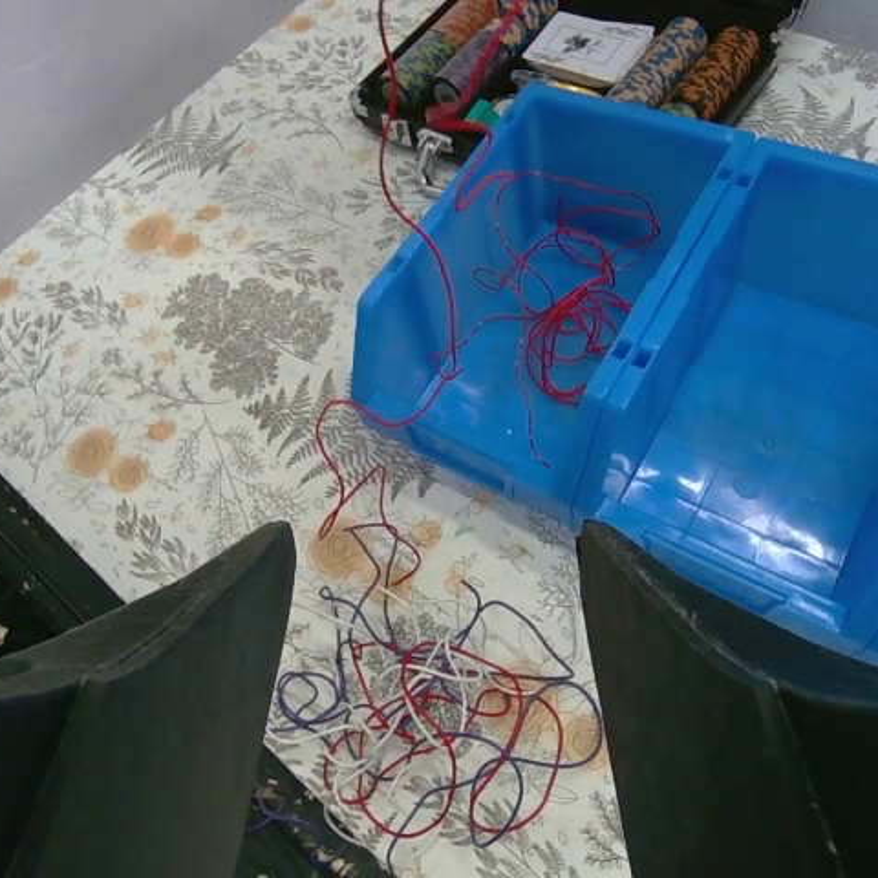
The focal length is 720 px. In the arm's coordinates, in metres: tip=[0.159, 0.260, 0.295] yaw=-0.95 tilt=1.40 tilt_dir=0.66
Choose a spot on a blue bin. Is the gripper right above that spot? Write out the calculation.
Blue bin: pixel (800, 397)
Going straight down, the gripper lands at: (534, 737)
Gap right in the picture ≈ 0.180 m
Gap up in the picture ≈ 0.196 m
Picture right, in the arm's axes = (cos(yaw), sin(yaw)) = (cos(-0.95), sin(-0.95)) = (0.582, -0.813)
Picture up, in the arm's axes = (-sin(yaw), cos(yaw)) = (0.813, 0.582)
Move = gap right * picture right + gap up * picture up = 0.180 * (0.582, -0.813) + 0.196 * (0.813, 0.582) = (0.264, -0.032) m
Target = tip + move = (0.159, 0.260) + (0.264, -0.032) = (0.423, 0.228) m
Distance to move = sqrt(0.264^2 + (-0.032)^2) = 0.266 m
Lined up (within 0.02 m)? 0.266 >= 0.02, so no
